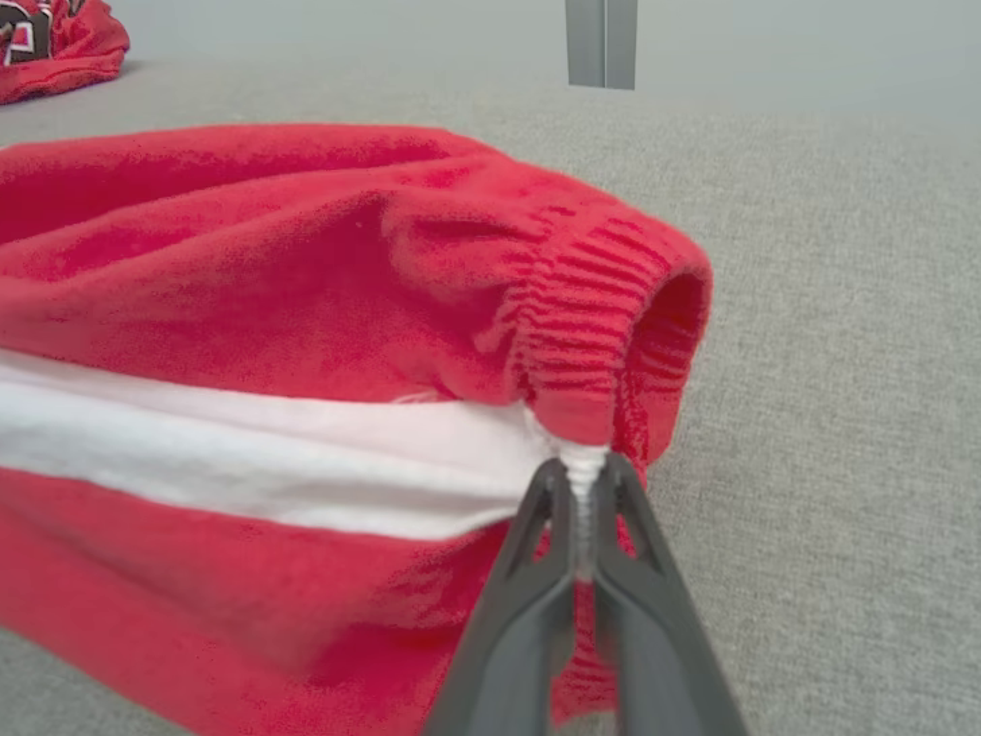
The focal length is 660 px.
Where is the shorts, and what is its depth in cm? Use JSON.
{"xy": [170, 251], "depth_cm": 14.1}
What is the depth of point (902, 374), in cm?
20.2
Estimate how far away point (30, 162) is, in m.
0.166
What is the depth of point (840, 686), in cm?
14.5
